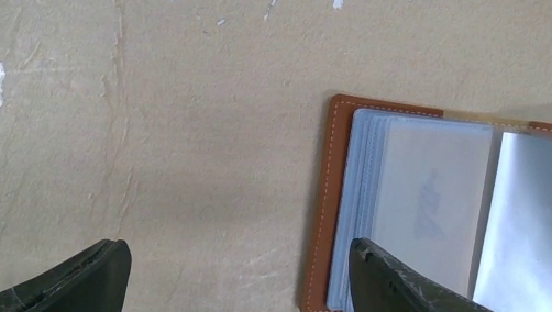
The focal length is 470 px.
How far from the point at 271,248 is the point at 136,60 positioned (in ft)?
0.334

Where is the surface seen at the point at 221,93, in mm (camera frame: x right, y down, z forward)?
(-24, -27, 206)

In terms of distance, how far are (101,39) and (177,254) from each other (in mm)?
97

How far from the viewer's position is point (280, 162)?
215 millimetres

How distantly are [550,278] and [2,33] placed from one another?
10.19 inches

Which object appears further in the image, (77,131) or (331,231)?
(331,231)

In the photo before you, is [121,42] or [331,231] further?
[331,231]

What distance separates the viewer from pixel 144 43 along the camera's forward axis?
0.197 m

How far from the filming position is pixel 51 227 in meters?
0.196

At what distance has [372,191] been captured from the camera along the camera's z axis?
213 millimetres

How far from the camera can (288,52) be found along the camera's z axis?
21.1 centimetres

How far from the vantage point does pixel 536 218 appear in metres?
0.220

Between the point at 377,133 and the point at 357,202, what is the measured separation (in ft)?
0.106

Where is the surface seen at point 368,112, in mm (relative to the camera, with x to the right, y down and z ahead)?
(41, -19, 212)

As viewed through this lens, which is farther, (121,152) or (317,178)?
(317,178)

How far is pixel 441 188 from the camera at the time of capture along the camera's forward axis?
0.716 ft

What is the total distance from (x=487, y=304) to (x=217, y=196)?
5.57 inches

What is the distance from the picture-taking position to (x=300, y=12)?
0.210m

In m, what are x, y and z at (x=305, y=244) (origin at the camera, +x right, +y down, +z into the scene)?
(0.013, 0.042, 0.221)

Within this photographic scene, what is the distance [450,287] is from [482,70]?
0.106m

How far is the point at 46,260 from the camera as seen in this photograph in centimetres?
19.6
